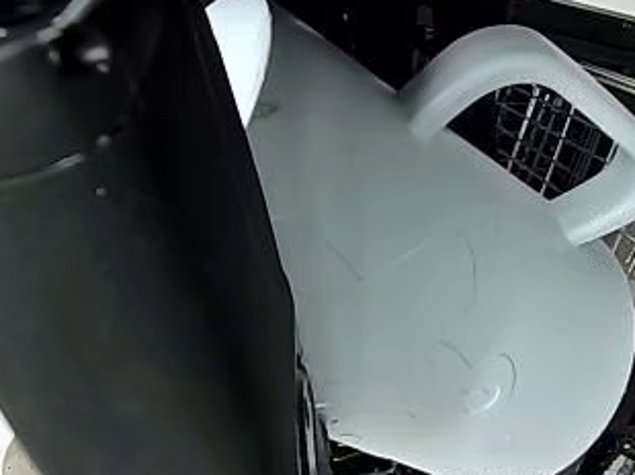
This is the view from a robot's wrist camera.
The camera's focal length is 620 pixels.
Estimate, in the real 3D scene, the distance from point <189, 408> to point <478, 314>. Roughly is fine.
~7 cm

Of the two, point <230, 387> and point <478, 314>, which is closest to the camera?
point <230, 387>

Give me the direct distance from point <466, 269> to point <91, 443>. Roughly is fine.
~8 cm

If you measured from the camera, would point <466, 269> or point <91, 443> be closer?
point <91, 443>

